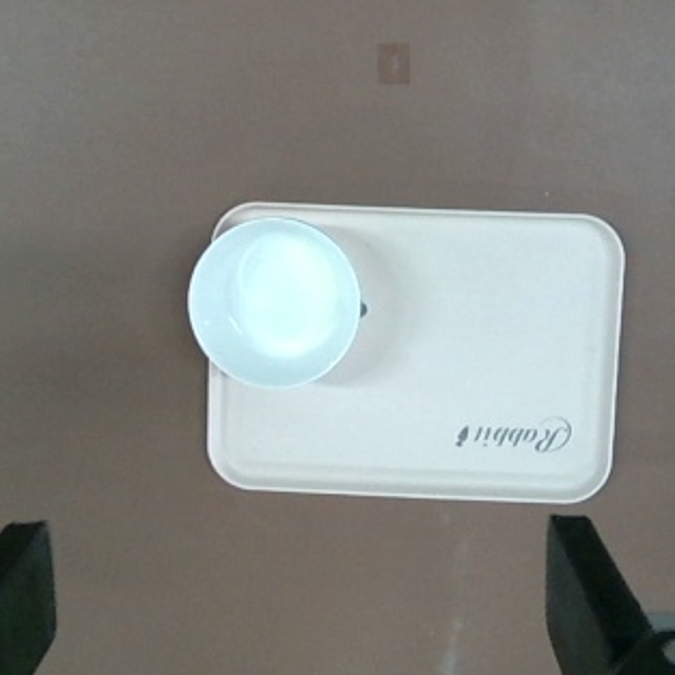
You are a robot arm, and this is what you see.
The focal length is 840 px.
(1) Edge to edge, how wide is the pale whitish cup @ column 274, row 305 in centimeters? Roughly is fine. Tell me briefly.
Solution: It's about 12 cm across.
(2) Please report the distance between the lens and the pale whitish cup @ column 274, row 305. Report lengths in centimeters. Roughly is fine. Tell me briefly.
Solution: Close to 61 cm.
